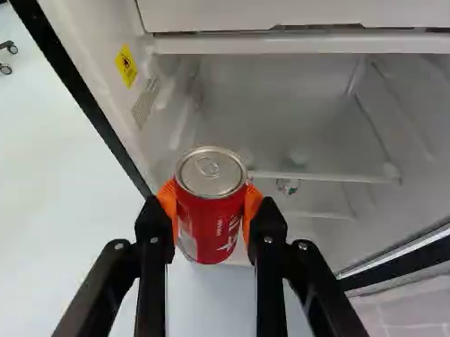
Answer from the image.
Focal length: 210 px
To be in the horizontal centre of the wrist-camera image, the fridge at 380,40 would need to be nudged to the left.
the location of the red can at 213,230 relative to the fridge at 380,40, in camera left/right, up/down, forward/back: 161 millimeters to the left, 160 millimeters down and 62 millimeters back
